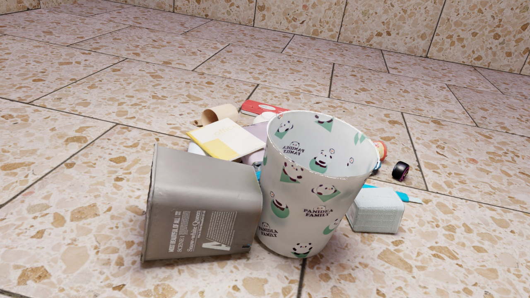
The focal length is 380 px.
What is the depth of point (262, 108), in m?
1.439
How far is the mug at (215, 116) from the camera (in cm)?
131.1
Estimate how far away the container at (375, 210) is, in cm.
93.7
